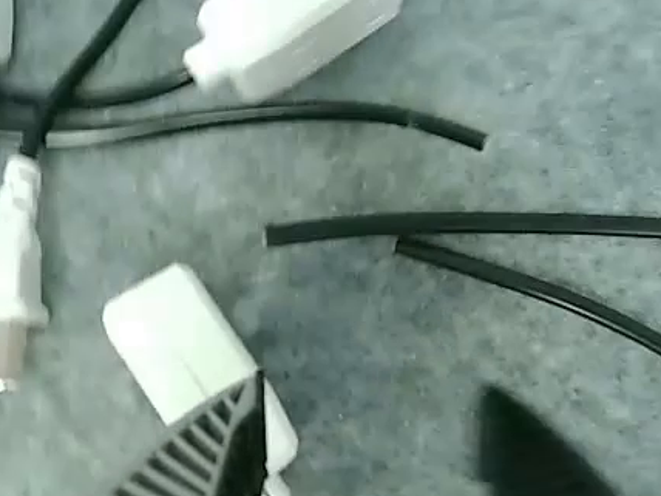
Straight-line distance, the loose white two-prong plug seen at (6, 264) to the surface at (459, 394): ninety-nine millimetres.
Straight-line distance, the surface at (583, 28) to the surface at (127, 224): one hundred nine millimetres.
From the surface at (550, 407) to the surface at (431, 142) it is sixty-four millimetres.
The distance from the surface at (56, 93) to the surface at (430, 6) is eighty-four millimetres.
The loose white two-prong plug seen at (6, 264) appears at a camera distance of one hundred forty-three millimetres.
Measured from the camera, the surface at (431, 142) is one hundred fifty-nine millimetres away.
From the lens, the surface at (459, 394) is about one hundred fifty-three millimetres away.
